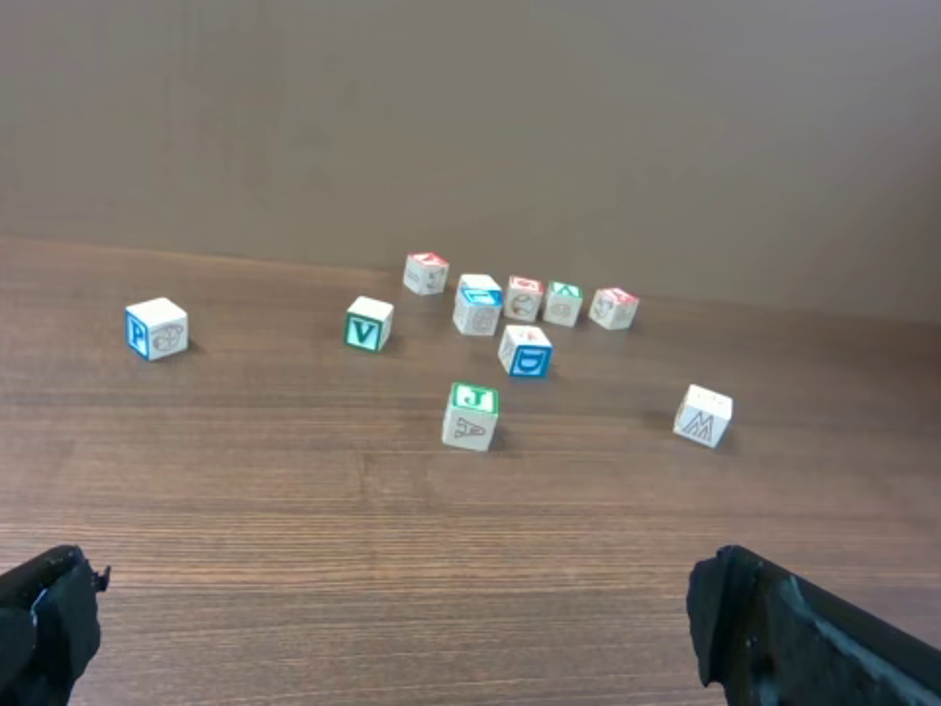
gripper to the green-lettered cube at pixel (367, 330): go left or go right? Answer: Left
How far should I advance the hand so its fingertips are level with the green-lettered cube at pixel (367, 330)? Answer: 37.2 cm
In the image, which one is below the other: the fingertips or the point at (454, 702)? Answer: The point at (454, 702)
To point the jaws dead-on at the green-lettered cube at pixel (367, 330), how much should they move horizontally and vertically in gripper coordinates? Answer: Left: 2.9 cm / down: 12.4 cm
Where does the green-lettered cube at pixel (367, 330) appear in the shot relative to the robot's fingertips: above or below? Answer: Above
